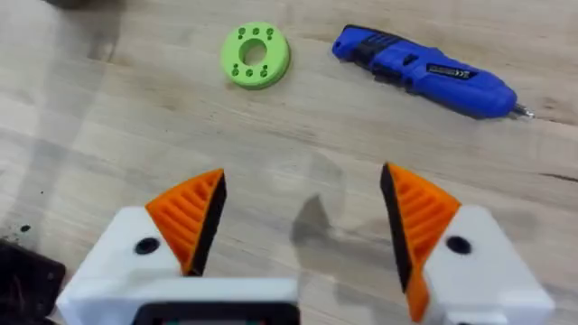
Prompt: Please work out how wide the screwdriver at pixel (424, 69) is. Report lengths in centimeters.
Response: 5.1 cm.

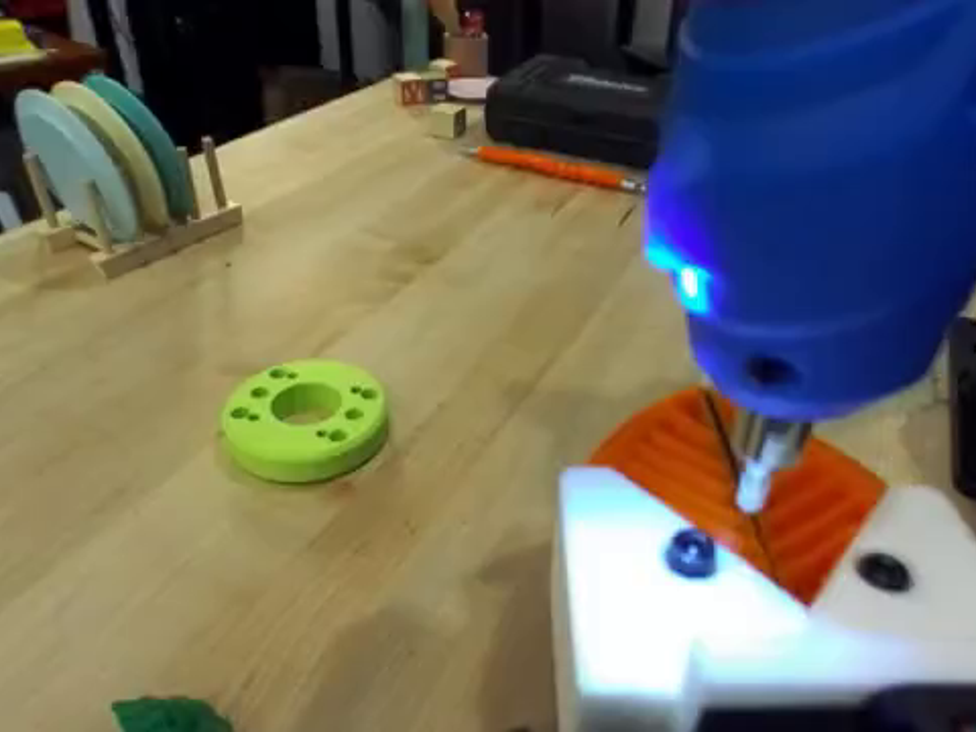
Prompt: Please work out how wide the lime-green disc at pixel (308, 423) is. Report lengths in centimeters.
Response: 8.7 cm.

